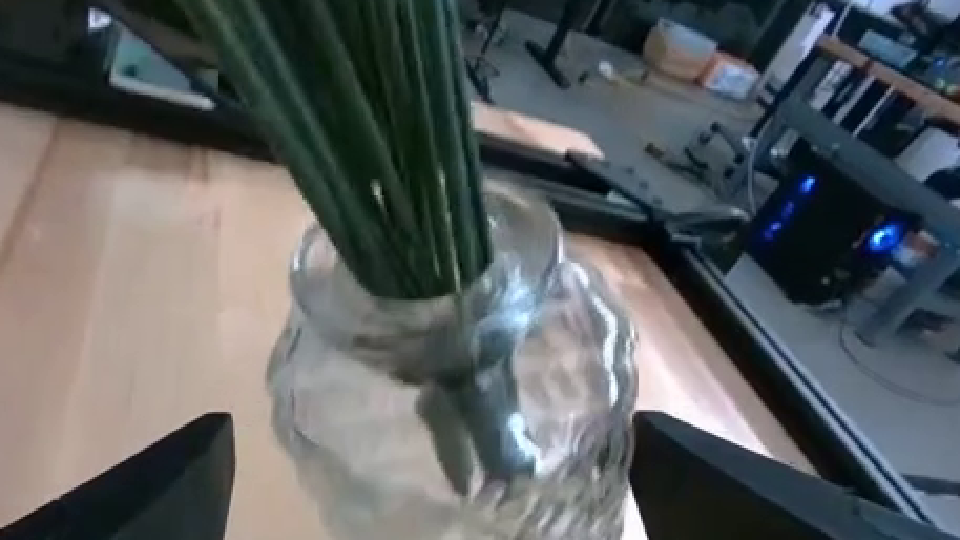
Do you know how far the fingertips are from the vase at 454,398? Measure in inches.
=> About 0.6 inches.
